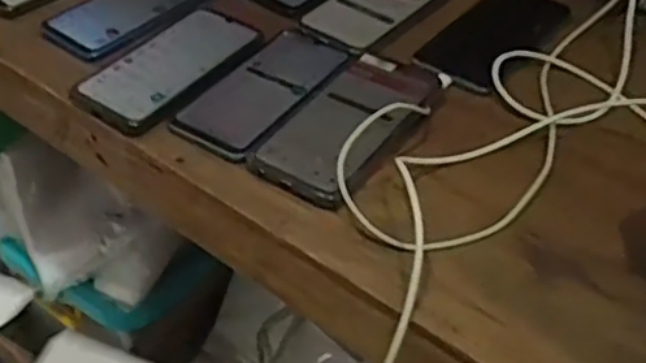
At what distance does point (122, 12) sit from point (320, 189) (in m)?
0.283

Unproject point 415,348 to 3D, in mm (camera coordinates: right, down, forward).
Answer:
(56, 103, 471)

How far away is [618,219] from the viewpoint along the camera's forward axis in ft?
1.727

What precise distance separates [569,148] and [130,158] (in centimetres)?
33.2

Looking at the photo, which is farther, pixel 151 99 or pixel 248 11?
pixel 248 11

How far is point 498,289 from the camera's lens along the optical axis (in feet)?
1.596

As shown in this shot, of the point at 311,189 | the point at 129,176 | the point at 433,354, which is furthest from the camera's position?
the point at 129,176

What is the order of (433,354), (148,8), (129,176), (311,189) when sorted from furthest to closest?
(148,8), (129,176), (311,189), (433,354)

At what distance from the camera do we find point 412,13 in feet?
2.284

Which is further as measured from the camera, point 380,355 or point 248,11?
point 248,11

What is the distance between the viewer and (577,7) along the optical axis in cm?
74.8

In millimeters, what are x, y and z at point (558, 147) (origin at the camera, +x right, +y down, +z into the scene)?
(174, -25, 588)

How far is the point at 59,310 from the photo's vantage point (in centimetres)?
94.0

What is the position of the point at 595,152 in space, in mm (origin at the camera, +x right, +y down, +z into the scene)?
(201, -21, 587)

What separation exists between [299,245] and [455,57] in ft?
0.782

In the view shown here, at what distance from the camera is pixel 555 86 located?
2.141 feet

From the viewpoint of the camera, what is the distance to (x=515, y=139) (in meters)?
0.581

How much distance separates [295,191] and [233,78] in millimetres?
134

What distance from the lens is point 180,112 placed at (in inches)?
22.78

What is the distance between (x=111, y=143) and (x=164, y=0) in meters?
0.170

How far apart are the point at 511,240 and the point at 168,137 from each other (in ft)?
0.841

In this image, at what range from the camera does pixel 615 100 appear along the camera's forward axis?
2.079 ft
